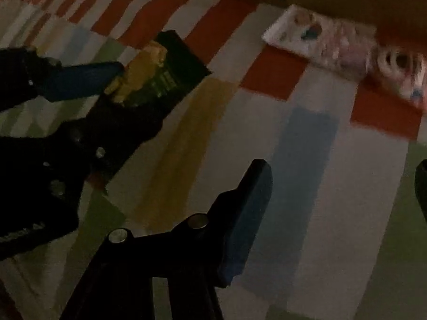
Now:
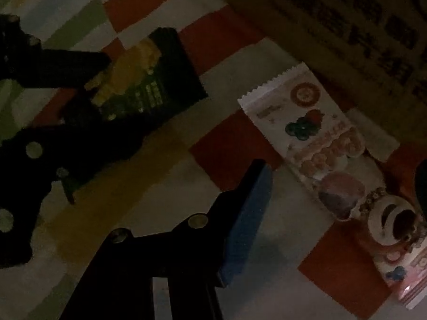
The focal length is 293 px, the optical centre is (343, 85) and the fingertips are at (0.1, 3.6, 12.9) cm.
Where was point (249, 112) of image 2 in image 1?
[273, 42]
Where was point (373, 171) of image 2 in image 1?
[367, 39]
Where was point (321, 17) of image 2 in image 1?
out of view
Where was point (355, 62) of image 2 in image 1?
out of view
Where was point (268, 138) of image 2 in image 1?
[292, 50]
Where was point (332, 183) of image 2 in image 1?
[345, 54]
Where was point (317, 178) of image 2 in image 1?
[335, 56]
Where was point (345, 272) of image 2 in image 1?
[385, 116]
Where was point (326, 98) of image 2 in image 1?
[317, 15]
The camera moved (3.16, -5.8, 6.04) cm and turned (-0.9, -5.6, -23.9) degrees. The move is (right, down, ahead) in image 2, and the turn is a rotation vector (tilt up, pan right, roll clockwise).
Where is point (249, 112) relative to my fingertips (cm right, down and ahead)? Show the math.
Same point in image 1: (273, 42)
Lens distortion: small
Corrected for the turn = (273, 42) rotated by (0.9, 5.6, 23.9) degrees = (326, 20)
Shift in y = 20 - 112 = -92 px
Pixels from centre = 20 - 85 = -65 px
Depth = (focal length * move down - pixels from centre * move ahead) / shift = (293 * (-5.8) - (-65) * 6.04) / (-92) = (-1699.4 - (-392.6)) / (-92) = -1306.8 / (-92) = 14.2 cm
Right of the camera: about -4.7 cm
Down from the camera: about 1.4 cm
From the fingertips = (right, down, depth) - fingertips = (-4.7, 1.4, 14.2) - (0.1, 3.6, 12.9) = (-4.8, -2.2, 1.3) cm
Between the fingers? no
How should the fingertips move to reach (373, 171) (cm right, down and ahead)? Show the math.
Same point in image 1: (367, 39)
Lens distortion: small
Corrected for the turn = (367, 39) rotated by (0.9, 5.6, 23.9) degrees = (413, 54)
Shift in y = 54 - 171 = -117 px
Pixels from centre = 54 - 85 = -31 px
Depth = (focal length * move down - pixels from centre * move ahead) / shift = (293 * (-5.8) - (-31) * 6.04) / (-117) = (-1699.4 - (-187.24)) / (-117) = -1512.16 / (-117) = 12.9 cm
Right of the camera = (x - centre x) * depth / focal length = (373 - 343) * 12.9 / 293 = 1.3 cm
Down from the camera = (y - centre y) * depth / focal length = (171 - 85) * 12.9 / 293 = 3.8 cm
From the fingertips = (right, down, depth) - fingertips = (1.3, 3.8, 12.9) - (0.1, 3.6, 12.9) = (1.2, 0.2, 0.0) cm
Between the fingers? yes
